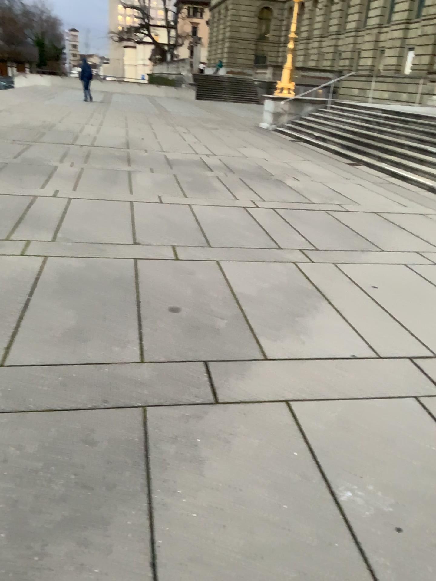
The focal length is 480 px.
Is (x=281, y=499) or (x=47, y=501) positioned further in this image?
(x=281, y=499)

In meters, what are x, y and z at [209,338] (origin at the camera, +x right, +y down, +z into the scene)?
(-0.05, 0.35, 3.08)

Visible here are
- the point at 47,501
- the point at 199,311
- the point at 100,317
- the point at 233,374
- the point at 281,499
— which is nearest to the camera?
the point at 47,501

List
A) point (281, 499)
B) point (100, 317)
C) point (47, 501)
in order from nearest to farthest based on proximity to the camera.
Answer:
point (47, 501)
point (281, 499)
point (100, 317)

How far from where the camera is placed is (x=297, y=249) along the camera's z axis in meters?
4.87

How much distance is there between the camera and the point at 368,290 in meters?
4.05

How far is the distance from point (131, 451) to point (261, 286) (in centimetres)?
211

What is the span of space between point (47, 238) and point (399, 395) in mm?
3383

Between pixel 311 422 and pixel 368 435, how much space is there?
0.27m

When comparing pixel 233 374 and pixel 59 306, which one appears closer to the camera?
pixel 233 374

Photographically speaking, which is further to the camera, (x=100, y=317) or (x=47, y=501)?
(x=100, y=317)

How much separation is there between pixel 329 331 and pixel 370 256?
1.86 m

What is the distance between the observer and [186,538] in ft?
5.64

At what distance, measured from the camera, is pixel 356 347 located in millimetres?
3133

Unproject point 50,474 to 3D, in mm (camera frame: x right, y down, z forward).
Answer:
(-670, 762, 1928)

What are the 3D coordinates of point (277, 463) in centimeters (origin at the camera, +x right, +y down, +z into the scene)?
(26, 78, 211)

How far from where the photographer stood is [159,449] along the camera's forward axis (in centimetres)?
212

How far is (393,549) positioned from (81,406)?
1.47 metres

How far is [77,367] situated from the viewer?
2650 millimetres

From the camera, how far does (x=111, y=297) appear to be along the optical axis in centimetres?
349

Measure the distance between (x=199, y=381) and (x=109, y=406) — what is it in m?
0.52

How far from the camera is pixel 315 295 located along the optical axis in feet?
12.7

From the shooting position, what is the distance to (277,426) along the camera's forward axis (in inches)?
91.9
